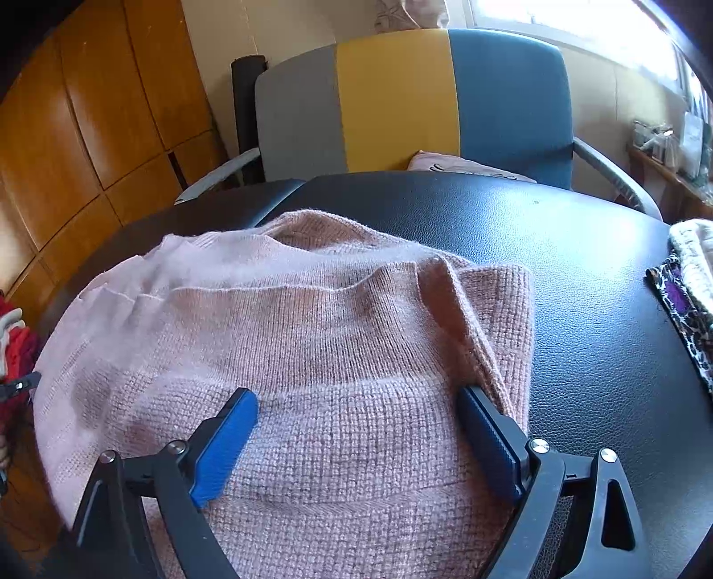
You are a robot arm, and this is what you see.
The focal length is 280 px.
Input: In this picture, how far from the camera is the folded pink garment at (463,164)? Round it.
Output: Approximately 66 centimeters.
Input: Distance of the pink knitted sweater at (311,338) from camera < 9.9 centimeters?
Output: No
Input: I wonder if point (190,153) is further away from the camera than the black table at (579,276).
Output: Yes
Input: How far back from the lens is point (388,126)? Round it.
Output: I'd say 72 centimeters.
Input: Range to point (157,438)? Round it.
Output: Estimated at 9 centimeters.
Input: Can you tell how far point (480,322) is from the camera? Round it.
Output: About 12 centimeters from the camera.
